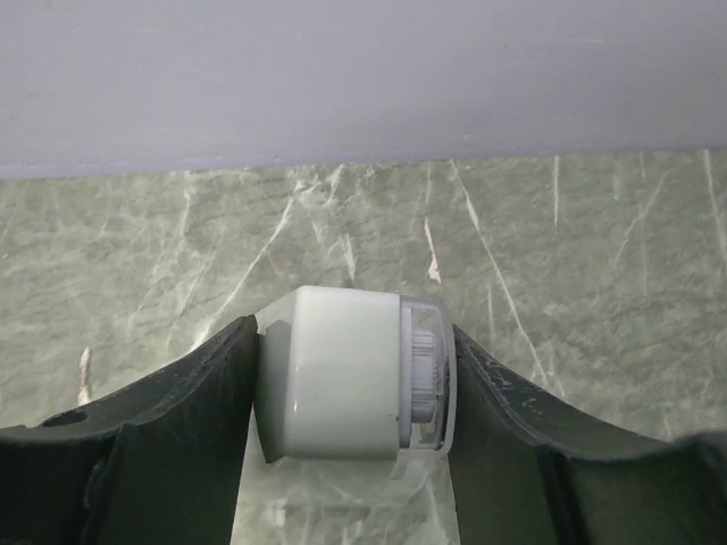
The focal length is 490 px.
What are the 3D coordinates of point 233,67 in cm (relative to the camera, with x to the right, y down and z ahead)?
(-7.2, -11.4, 27.3)

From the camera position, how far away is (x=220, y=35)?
255 millimetres

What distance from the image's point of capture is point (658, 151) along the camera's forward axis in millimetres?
415

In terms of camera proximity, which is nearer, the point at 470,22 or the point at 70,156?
the point at 470,22

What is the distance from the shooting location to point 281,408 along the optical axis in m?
0.111

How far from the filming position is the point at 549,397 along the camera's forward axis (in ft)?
0.289

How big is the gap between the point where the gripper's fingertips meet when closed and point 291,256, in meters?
0.185

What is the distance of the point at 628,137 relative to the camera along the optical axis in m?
0.398

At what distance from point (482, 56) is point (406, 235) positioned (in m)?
0.124

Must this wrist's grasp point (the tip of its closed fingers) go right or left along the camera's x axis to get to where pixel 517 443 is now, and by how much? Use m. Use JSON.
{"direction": "right", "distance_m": 0.025}

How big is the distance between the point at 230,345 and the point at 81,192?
0.861 ft

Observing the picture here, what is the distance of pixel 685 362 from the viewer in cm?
34.5

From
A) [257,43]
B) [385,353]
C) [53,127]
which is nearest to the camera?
[385,353]

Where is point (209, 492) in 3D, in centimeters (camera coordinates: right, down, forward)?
(-3.0, 4.4, 9.7)

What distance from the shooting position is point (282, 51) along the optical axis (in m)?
0.269

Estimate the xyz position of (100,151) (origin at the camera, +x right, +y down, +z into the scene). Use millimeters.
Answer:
(-168, -77, 315)

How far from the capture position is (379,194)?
355 millimetres

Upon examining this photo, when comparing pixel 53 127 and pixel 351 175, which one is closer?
pixel 53 127

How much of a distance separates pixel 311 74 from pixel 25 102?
0.159 m

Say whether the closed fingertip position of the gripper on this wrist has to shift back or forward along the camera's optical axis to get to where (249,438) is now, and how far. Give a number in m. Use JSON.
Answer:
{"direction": "back", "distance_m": 0.022}

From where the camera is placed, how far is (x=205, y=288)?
30.9 centimetres

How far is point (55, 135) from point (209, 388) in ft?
0.901

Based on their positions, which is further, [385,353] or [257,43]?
[257,43]

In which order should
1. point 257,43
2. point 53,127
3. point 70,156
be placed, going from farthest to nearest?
1. point 70,156
2. point 53,127
3. point 257,43

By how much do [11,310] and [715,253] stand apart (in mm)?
498

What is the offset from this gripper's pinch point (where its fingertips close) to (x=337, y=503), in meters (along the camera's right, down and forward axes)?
(-0.011, 0.112, 0.126)

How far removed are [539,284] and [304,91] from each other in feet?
0.677
